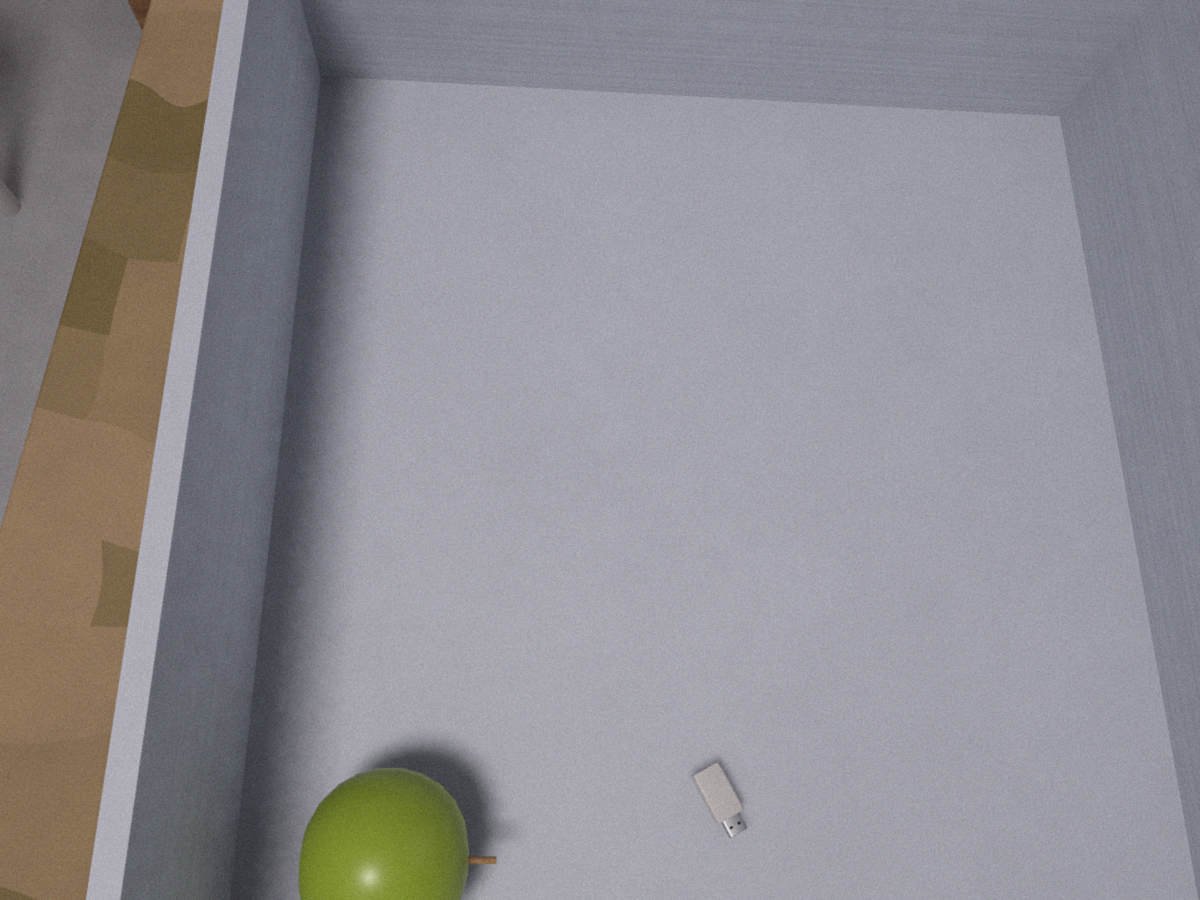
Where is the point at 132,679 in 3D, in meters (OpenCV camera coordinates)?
(-0.135, 0.066, 0.291)

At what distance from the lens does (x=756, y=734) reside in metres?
0.41

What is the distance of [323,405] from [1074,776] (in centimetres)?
35.6

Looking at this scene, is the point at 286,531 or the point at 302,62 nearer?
the point at 286,531

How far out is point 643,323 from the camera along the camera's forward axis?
1.549 ft

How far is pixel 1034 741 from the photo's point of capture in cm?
42.3

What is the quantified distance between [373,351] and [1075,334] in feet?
1.10

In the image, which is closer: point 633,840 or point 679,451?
point 633,840

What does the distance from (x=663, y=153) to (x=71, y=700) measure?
36.1 centimetres

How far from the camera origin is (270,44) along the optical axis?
1.327 feet

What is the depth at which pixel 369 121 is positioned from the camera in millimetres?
496

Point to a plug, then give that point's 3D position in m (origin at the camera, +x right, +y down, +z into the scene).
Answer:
[720, 798], at (0.048, 0.137, 0.398)

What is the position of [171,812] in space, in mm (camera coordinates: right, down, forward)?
(-132, 112, 312)

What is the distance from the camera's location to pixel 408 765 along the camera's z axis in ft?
1.31

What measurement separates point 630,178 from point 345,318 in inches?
6.10

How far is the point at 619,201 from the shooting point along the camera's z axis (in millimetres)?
493

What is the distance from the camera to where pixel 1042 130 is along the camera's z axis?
528 millimetres

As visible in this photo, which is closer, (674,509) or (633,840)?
(633,840)
